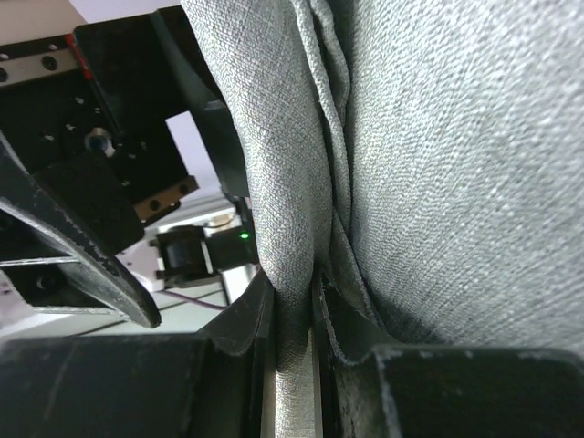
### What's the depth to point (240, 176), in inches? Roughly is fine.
8 inches

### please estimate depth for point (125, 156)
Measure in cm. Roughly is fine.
19 centimetres

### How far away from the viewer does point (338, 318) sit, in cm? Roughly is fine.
9 centimetres

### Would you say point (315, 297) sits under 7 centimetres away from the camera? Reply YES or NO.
NO

